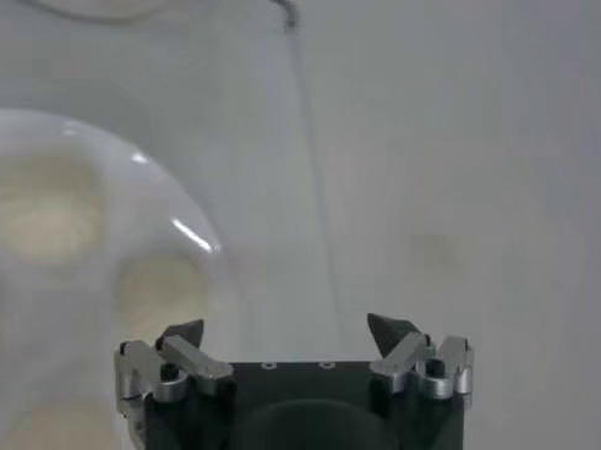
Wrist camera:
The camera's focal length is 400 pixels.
- At what distance from the camera does pixel (x=392, y=164) appear? Report lengths in inches.
- 19.0 inches
- I want to know how far pixel (x=268, y=81) is from pixel (x=392, y=164). Report lengths in inches.
- 6.8 inches
- Tell me the distance from the camera to pixel (x=284, y=192). Report lengths in inches.
- 18.1 inches
